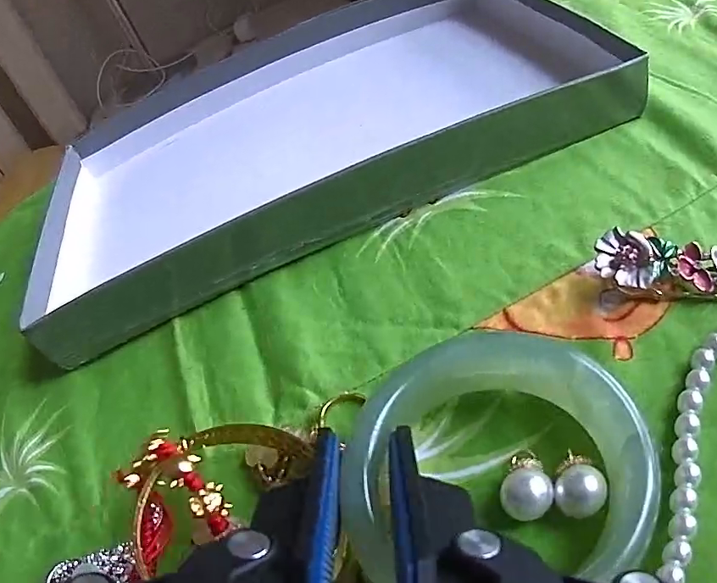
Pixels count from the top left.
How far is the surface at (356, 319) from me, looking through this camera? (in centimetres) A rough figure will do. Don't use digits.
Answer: seventeen centimetres
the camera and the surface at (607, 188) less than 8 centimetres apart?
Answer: no
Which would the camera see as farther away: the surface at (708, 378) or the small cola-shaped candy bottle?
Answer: not in the image
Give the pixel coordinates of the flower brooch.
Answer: (673, 260)
